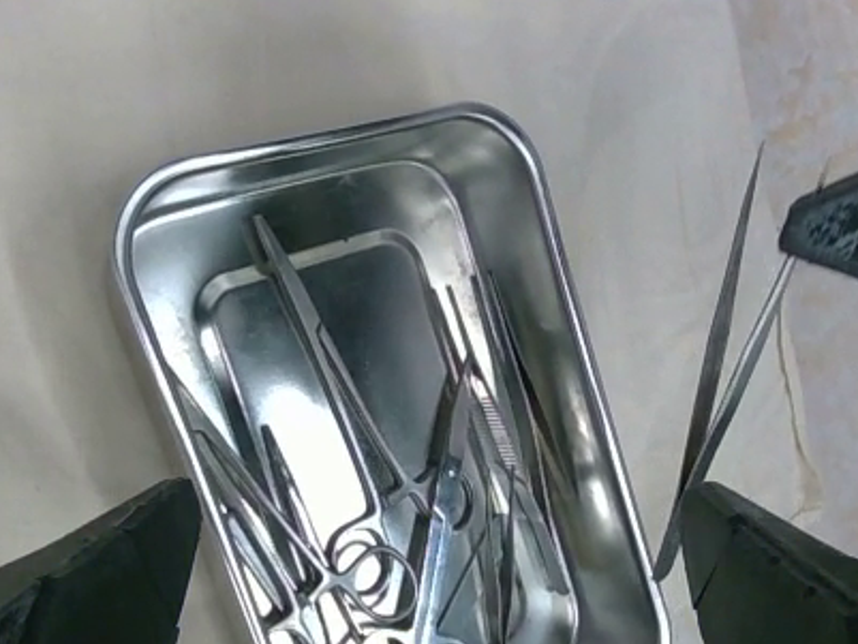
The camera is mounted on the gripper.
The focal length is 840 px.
Input: In this wrist-cam shot, is the tray at (411, 223) on the left or the right side of the fingers? Tell me briefly.
Output: left
Input: How far does the arm still need to advance before the fingertips are even with the tray at (411, 223)? I need it in inches. Tell me briefly.
Output: 7.1 inches forward.
